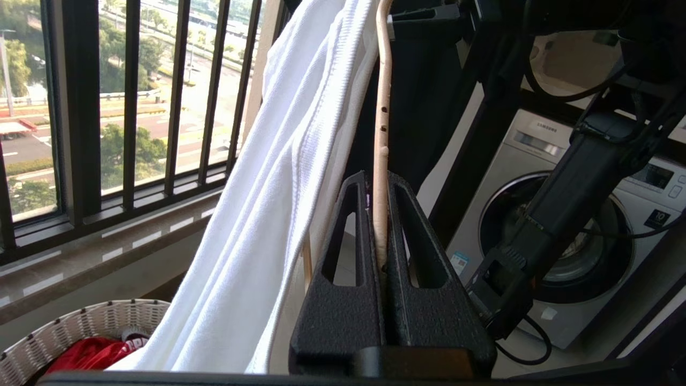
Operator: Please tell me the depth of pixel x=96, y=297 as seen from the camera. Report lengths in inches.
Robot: About 34.5 inches from the camera.
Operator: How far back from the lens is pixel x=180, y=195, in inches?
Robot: 42.6 inches.
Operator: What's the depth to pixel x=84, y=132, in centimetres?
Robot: Around 78.6 centimetres.
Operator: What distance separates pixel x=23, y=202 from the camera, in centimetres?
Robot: Close to 79.8 centimetres.
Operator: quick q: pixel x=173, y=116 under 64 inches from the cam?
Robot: yes
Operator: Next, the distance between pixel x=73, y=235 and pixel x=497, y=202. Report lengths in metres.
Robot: roughly 1.407 metres
